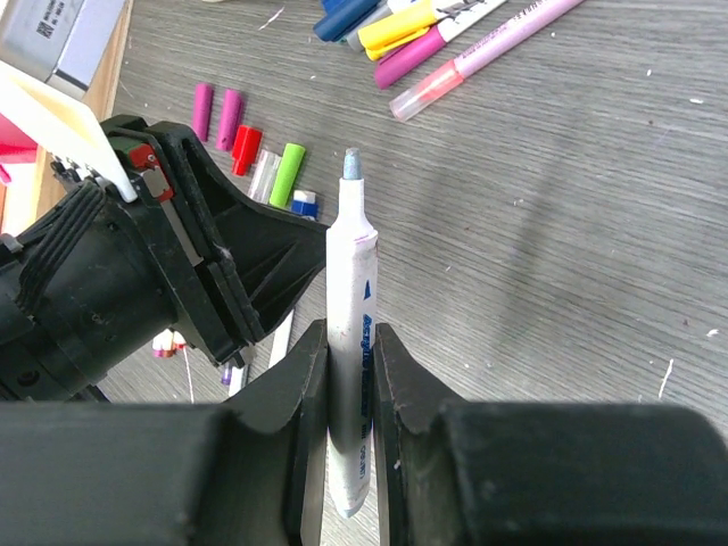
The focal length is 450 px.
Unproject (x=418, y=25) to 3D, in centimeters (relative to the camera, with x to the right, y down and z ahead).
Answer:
(3.0, -12.7, 22.3)

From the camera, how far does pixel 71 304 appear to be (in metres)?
0.15

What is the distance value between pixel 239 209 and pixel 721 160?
7.51 inches

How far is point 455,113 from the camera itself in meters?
0.23

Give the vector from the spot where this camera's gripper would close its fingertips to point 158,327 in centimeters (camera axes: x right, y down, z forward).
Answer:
(-7.6, 0.1, 2.5)

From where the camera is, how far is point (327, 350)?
4.49 inches

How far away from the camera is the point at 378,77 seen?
0.802ft

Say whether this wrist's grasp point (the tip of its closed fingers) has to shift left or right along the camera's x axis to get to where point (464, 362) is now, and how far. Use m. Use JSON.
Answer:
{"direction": "right", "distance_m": 0.057}

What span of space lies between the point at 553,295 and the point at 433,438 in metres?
0.18

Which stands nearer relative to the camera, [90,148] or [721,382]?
[90,148]

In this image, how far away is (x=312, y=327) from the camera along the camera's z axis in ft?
0.45

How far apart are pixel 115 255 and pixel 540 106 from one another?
0.630 feet

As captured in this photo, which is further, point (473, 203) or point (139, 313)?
point (473, 203)

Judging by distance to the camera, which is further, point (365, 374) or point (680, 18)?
point (680, 18)

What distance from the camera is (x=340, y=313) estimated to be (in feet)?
0.36

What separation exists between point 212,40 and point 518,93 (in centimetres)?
24.8

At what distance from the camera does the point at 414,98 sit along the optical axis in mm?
234

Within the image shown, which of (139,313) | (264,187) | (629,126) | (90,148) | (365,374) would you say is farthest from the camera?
(264,187)

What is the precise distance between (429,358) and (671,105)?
157 millimetres

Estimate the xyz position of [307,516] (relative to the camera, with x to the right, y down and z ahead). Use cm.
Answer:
(-0.8, 4.0, 7.4)

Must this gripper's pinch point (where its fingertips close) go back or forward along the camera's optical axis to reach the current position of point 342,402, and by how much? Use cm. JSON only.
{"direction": "back", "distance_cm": 3.3}

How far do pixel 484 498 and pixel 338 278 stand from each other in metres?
0.08

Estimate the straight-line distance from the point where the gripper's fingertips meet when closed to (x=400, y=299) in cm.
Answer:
10.5

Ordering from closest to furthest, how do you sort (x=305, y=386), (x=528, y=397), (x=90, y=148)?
1. (x=305, y=386)
2. (x=90, y=148)
3. (x=528, y=397)

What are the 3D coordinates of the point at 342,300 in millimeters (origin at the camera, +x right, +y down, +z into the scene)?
(-4, 6, 109)

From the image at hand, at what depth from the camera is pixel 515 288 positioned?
21.5 centimetres

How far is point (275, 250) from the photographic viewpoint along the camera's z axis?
21.4 cm
